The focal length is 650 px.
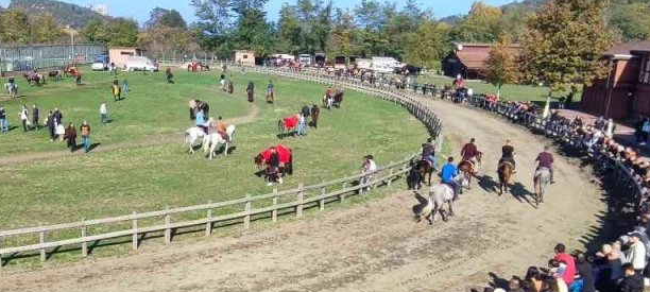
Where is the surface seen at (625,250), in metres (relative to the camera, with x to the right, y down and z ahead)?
(6.00, 2.20, 14.62)

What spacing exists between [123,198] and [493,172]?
15.3 meters

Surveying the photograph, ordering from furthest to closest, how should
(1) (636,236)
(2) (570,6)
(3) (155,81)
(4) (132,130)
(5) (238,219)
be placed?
(3) (155,81) → (2) (570,6) → (4) (132,130) → (5) (238,219) → (1) (636,236)

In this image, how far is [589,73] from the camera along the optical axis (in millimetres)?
47244

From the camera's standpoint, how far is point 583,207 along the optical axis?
76.9 feet

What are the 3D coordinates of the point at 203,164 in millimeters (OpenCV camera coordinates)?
(-5079, 733, 26400)

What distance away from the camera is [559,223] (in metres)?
21.2

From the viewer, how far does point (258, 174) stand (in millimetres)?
24758

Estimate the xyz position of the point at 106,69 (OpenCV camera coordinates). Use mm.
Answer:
(-23962, -8518, 68673)

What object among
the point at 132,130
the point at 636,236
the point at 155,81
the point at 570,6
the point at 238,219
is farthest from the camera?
the point at 155,81

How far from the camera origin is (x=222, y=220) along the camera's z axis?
1753 centimetres

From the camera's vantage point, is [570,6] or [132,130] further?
[570,6]

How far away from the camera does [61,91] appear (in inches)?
1929

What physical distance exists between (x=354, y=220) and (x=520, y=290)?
861 cm

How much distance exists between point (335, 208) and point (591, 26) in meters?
32.2

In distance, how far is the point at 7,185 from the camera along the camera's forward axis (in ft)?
70.1

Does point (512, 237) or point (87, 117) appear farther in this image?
point (87, 117)

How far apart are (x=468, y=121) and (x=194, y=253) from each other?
30.5 metres

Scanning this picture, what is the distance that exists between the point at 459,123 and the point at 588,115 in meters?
12.4

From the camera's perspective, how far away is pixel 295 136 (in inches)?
1340

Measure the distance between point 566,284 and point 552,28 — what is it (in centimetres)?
3776

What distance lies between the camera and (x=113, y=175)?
2364cm
